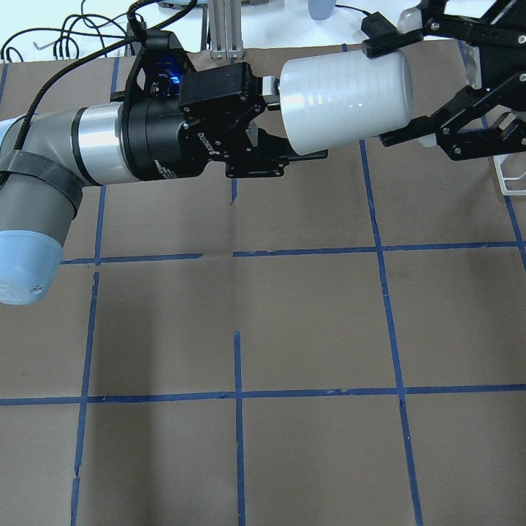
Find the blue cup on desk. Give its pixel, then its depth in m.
(320, 10), 1.190 m
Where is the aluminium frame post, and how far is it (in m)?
(226, 20), 0.979 m
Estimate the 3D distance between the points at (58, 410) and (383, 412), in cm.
49.7
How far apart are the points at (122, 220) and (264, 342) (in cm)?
33.8
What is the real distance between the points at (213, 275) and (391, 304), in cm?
29.6
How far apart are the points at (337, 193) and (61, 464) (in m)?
0.637
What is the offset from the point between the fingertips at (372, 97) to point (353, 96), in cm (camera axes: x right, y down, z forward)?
-1.9, 0.6, -2.0
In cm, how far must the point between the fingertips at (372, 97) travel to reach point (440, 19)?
6.5
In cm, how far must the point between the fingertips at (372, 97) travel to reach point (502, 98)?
8.7
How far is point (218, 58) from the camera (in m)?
1.053
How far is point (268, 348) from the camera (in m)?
0.813
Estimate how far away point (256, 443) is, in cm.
75.2
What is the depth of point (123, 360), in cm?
81.8
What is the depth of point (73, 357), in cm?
82.6
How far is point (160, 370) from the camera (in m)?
0.806
